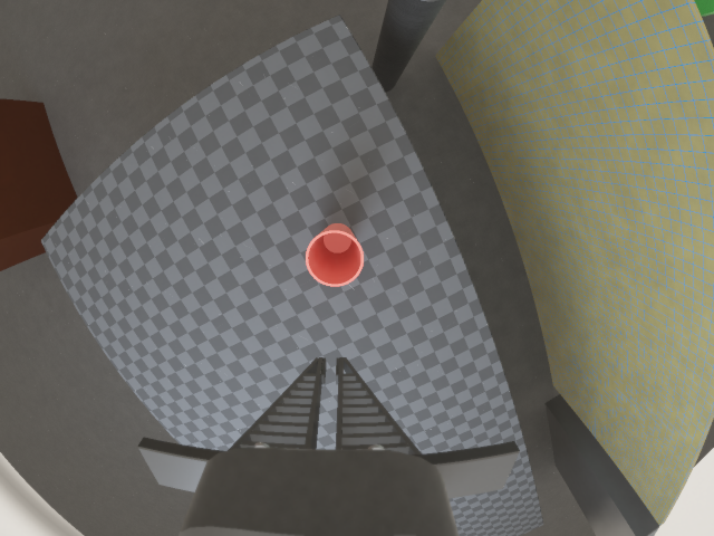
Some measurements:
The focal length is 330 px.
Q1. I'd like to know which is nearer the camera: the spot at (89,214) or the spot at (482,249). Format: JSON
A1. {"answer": "spot at (89,214)"}

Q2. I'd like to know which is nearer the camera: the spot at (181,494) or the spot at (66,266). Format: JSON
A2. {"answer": "spot at (66,266)"}

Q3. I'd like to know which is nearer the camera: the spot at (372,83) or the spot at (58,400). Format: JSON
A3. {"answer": "spot at (372,83)"}

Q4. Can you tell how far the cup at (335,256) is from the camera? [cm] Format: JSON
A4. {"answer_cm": 47.8}

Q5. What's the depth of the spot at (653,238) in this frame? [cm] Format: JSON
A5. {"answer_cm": 42.9}

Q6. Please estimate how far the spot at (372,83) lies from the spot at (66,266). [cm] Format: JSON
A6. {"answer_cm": 65.9}

